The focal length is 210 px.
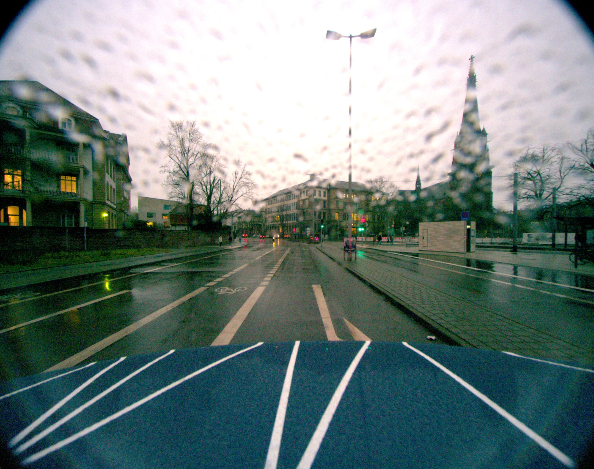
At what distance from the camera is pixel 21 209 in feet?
97.3

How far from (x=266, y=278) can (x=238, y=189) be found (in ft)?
99.5

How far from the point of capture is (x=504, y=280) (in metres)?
7.83

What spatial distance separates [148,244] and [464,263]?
32586mm

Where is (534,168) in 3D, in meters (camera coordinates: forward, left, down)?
(44.95, -50.91, -14.80)

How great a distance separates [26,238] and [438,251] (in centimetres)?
3670

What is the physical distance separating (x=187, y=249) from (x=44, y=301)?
19.3 m

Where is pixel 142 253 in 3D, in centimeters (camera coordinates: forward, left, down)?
(1713, 1277, 140)

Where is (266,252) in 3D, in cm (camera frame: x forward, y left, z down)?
(1998, 300, 153)

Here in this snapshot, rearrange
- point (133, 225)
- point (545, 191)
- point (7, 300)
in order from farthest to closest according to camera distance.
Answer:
point (545, 191) → point (133, 225) → point (7, 300)

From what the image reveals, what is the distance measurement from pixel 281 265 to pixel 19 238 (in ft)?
79.1

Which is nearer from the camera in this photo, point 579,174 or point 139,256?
point 139,256

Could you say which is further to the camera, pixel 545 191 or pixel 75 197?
pixel 545 191

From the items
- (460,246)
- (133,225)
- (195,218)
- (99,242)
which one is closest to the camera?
(460,246)

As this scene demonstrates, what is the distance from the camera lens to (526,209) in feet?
138

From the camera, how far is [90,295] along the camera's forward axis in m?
6.31

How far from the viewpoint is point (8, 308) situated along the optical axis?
5.34 meters

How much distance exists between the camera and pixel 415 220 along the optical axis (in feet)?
227

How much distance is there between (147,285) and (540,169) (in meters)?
65.5

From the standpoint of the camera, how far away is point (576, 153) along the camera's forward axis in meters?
39.2

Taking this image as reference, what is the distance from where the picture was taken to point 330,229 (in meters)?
74.2

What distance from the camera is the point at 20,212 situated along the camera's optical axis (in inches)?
1033

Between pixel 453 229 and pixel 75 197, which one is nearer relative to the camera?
pixel 453 229
